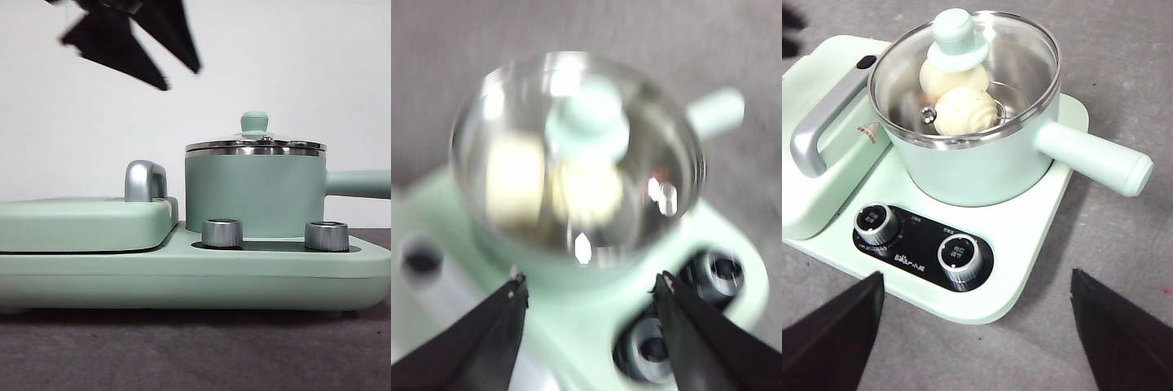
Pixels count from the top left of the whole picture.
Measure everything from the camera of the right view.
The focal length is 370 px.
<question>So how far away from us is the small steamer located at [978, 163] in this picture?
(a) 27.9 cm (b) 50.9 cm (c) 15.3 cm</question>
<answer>a</answer>
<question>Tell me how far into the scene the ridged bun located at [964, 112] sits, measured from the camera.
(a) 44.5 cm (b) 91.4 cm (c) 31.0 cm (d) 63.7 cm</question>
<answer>c</answer>
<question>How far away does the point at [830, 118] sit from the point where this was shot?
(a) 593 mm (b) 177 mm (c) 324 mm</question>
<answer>c</answer>
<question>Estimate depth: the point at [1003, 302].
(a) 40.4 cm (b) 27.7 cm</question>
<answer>b</answer>
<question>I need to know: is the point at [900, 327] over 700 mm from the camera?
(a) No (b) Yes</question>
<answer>a</answer>
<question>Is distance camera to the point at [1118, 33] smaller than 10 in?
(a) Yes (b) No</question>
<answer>b</answer>
